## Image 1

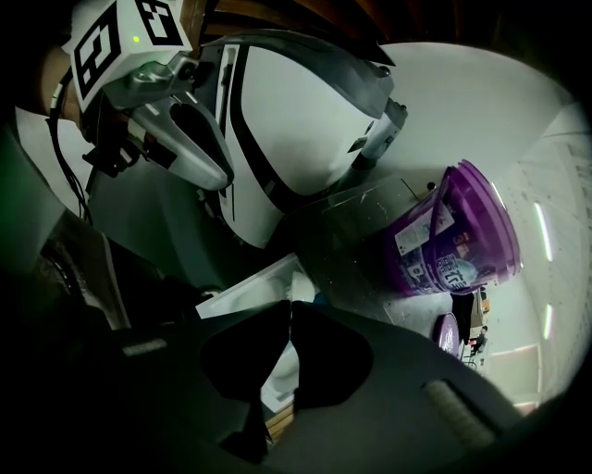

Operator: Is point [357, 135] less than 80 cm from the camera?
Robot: Yes
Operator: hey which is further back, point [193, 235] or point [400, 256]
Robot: point [193, 235]
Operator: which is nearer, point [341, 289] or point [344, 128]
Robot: point [341, 289]
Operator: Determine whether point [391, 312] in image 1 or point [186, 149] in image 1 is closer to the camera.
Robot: point [186, 149] in image 1
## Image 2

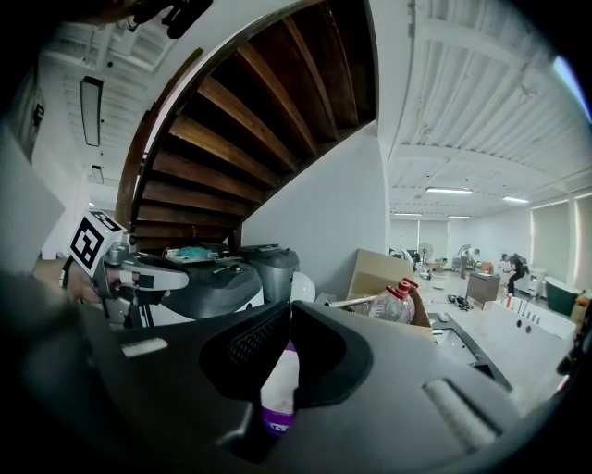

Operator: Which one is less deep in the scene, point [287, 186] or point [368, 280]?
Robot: point [368, 280]
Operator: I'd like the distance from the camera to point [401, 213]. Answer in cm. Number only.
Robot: 449.2
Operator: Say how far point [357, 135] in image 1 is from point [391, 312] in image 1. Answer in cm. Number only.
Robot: 42.6
